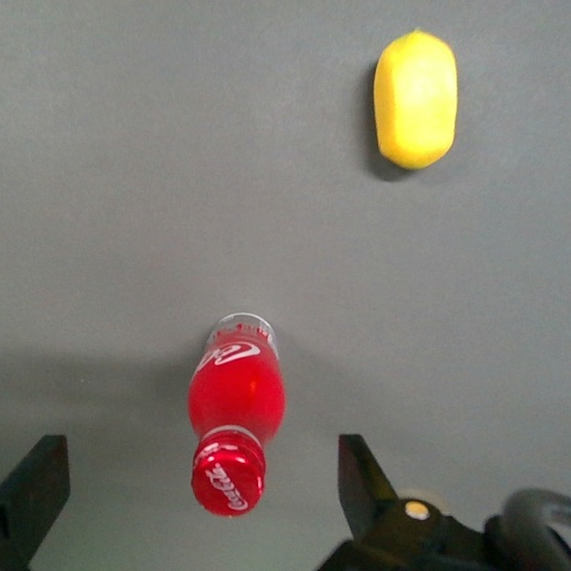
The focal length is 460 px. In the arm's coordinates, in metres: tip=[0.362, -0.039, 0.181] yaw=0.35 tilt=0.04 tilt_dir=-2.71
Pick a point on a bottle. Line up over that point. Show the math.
Bottle: at (234, 411)
Where the gripper would land: (214, 374)
Error right in the image ≈ 0.011 m
Error up in the image ≈ -0.007 m
Image right, in the arm's axes = (cos(yaw), sin(yaw)) = (cos(0.35), sin(0.35)) = (0.939, 0.343)
Image up, in the arm's axes = (-sin(yaw), cos(yaw)) = (-0.343, 0.939)
Move = error right * image right + error up * image up = 0.011 * (0.939, 0.343) + (-0.007) * (-0.343, 0.939) = (0.013, -0.003) m
New position = tip + move = (0.362, -0.039) + (0.013, -0.003) = (0.375, -0.042) m
Length of the move = sqrt(0.013^2 + (-0.003)^2) = 0.013 m
Lined up to begin with (within 0.02 m)? 0.013 < 0.02, so yes
